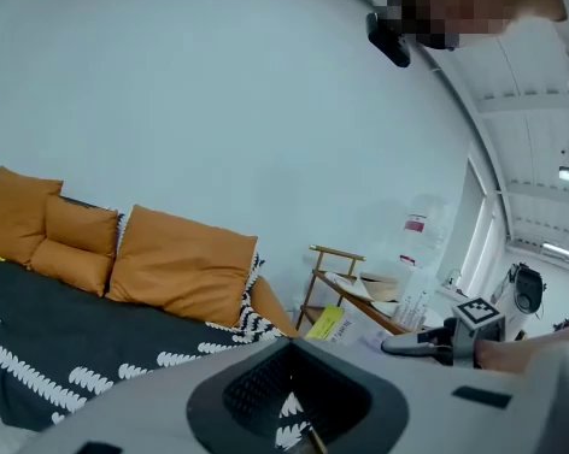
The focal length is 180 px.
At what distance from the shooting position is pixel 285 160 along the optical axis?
2.927ft

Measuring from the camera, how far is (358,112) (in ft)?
3.256

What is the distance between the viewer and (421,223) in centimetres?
96.8

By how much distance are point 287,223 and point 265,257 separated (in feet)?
0.685

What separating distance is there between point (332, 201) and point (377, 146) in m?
0.513

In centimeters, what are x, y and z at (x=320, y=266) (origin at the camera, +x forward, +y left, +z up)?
(94.0, -18.9, -21.1)

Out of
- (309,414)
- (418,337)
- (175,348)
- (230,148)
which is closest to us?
(309,414)

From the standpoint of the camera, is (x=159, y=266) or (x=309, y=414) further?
(x=159, y=266)

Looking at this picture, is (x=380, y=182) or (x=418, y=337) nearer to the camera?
(x=418, y=337)

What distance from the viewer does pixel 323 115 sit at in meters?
0.923

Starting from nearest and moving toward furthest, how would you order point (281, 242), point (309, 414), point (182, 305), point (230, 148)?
point (309, 414)
point (182, 305)
point (230, 148)
point (281, 242)

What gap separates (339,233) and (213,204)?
0.709m

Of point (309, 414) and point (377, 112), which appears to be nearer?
point (309, 414)

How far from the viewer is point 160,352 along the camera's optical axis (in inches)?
14.62

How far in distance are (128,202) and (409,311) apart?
1174mm

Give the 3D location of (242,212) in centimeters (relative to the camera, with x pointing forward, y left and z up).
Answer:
(86.0, 19.8, 7.1)

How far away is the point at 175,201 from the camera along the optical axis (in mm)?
748

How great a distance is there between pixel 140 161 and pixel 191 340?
756 millimetres

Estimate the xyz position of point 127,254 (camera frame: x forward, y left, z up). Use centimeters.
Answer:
(55.0, 58.7, -9.0)

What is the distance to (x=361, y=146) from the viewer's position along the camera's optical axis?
1028 millimetres

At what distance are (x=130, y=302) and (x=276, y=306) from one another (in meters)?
0.541

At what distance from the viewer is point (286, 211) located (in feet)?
3.059

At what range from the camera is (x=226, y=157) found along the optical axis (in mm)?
798
